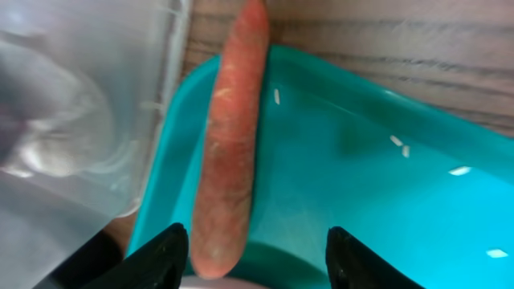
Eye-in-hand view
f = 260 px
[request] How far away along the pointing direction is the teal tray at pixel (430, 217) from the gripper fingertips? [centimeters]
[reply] roughly 2.6cm
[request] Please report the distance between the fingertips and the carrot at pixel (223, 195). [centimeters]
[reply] roughly 2.8cm
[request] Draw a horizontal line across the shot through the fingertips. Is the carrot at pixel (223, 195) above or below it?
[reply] above
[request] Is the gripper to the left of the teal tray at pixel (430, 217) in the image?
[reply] yes
